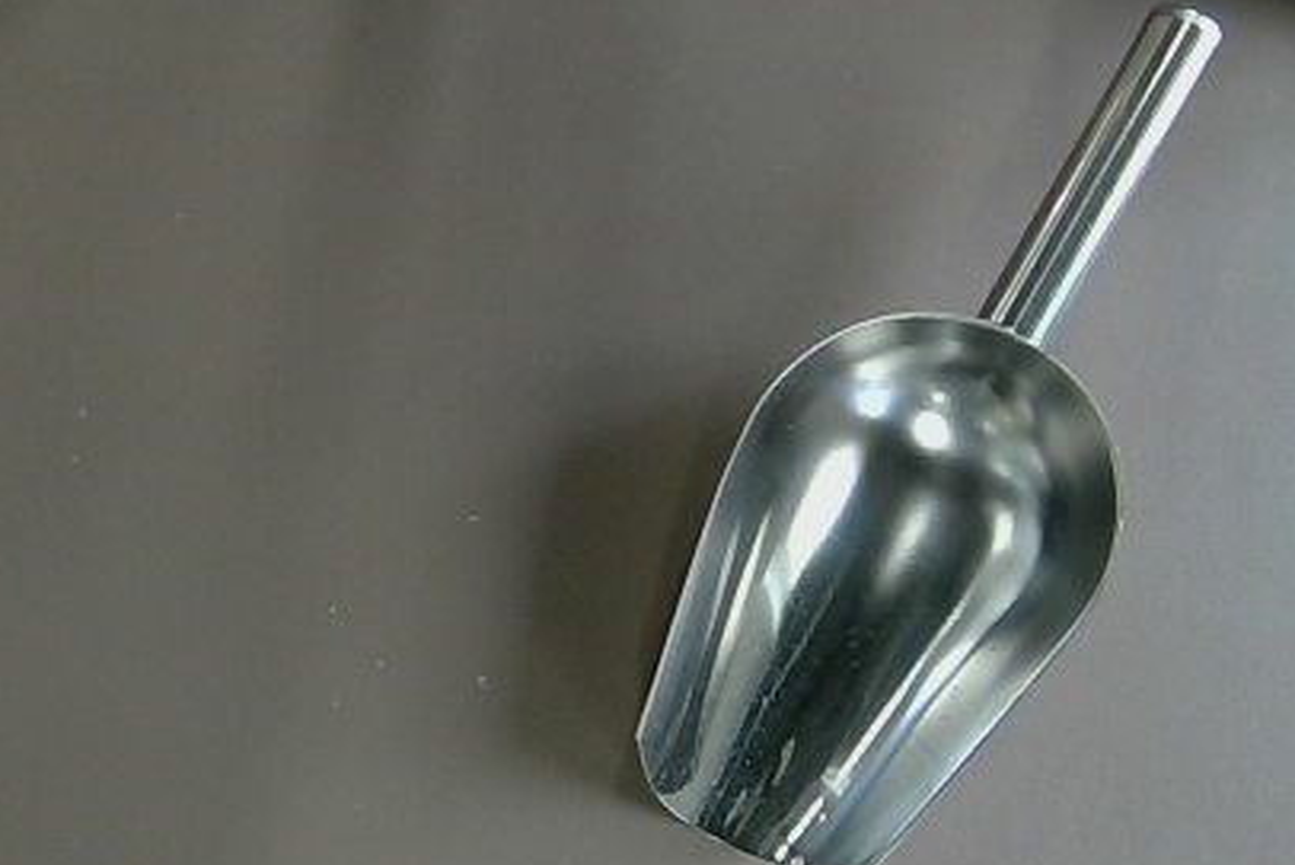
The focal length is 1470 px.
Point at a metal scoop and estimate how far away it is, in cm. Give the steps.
Location: (904, 544)
Endpoints: (750, 849), (1169, 10)
Size in the image = sqrt((1169 - 750)**2 + (849 - 10)**2) = 938 px
Real size ~ 23.4 cm
Depth = focal length * real size / size in the image = 1470 * 23.4 / 938 = 36.7 cm
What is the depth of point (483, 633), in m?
0.389
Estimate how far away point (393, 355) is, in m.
0.396
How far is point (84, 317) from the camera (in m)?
0.390
